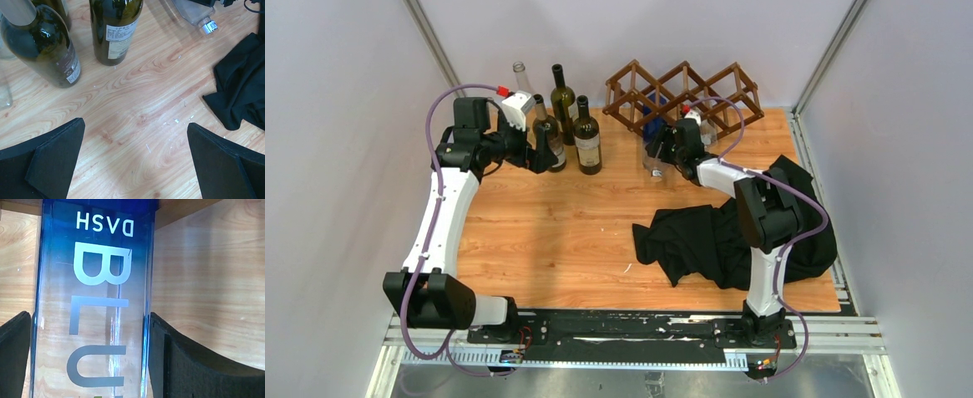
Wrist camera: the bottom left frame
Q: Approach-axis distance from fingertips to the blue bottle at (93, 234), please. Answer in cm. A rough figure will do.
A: 2 centimetres along the approach axis.
